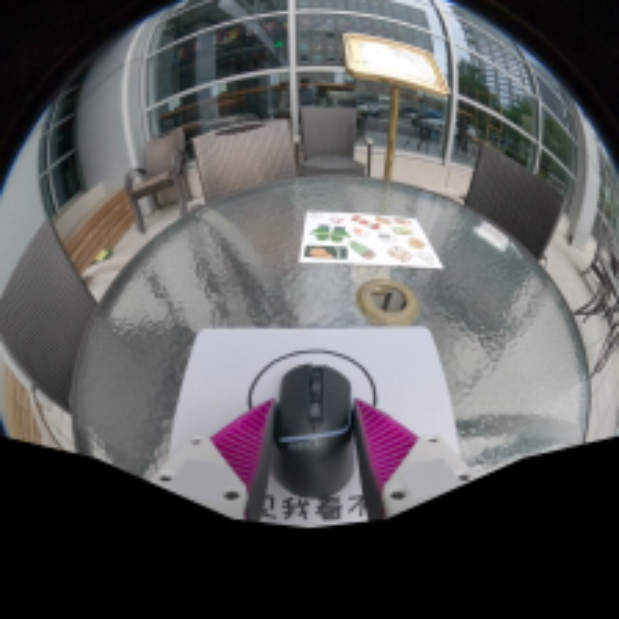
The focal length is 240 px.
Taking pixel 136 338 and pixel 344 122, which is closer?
pixel 136 338

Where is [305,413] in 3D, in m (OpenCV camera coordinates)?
(-0.003, 0.076, 0.164)

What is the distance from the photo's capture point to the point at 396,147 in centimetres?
233.9

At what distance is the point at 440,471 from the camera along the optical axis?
0.223 feet

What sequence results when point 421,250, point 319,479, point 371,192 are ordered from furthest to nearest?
point 371,192, point 421,250, point 319,479

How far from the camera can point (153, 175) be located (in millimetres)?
2018

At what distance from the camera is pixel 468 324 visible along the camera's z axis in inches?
10.08

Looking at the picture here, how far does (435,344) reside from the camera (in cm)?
24.1

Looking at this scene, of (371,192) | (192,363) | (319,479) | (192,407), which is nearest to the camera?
(319,479)

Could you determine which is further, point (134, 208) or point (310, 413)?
point (134, 208)

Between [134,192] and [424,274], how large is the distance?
8.744 feet

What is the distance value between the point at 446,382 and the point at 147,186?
268.3 cm

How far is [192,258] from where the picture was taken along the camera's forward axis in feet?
1.187

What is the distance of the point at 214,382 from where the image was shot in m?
0.220

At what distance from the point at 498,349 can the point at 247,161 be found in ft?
3.997

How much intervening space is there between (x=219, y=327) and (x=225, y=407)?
9.8cm

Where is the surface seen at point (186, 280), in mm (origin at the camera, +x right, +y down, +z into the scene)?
(-184, -42, 326)

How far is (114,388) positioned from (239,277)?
231 mm

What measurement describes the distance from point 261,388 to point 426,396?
15.9 centimetres

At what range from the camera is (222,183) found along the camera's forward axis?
1.006 m

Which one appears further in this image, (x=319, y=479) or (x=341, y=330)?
(x=341, y=330)

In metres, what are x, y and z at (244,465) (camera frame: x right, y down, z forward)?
(-0.028, 0.067, 0.084)

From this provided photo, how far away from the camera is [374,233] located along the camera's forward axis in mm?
382
